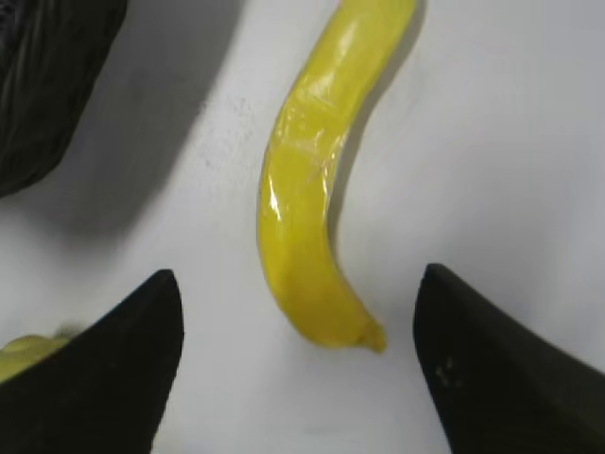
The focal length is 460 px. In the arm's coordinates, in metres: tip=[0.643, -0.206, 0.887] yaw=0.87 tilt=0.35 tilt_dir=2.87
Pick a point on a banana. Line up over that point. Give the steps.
Banana: at (302, 209)
Spot straight below the gripper: (324, 249)
Offset right in the image ≈ -0.009 m
Offset up in the image ≈ 0.017 m
Image right, in the arm's axes = (cos(yaw), sin(yaw)) = (cos(0.87), sin(0.87)) = (0.645, 0.764)
Image up, in the arm's axes = (-sin(yaw), cos(yaw)) = (-0.764, 0.645)
Move = offset right * image right + offset up * image up = -0.009 * (0.645, 0.764) + 0.017 * (-0.764, 0.645) = (-0.019, 0.004) m
Target = tip + move = (0.643, -0.206) + (-0.019, 0.004) = (0.624, -0.202) m
Distance to move = sqrt((-0.019)^2 + 0.004^2) = 0.019 m
Lined up before moving (within 0.02 m)? 0.019 < 0.02, so yes
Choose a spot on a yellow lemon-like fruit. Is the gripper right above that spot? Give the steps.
Yellow lemon-like fruit: at (24, 355)
Spot straight below the gripper: (324, 249)
Offset right in the image ≈ -0.136 m
Offset up in the image ≈ -0.050 m
Image right, in the arm's axes = (cos(yaw), sin(yaw)) = (cos(0.87), sin(0.87)) = (0.645, 0.764)
Image up, in the arm's axes = (-sin(yaw), cos(yaw)) = (-0.764, 0.645)
Move = offset right * image right + offset up * image up = -0.136 * (0.645, 0.764) + (-0.050) * (-0.764, 0.645) = (-0.050, -0.136) m
Target = tip + move = (0.643, -0.206) + (-0.050, -0.136) = (0.593, -0.342) m
Distance to move = sqrt((-0.050)^2 + (-0.136)^2) = 0.145 m
Lined up (within 0.02 m)? 0.145 >= 0.02, so no
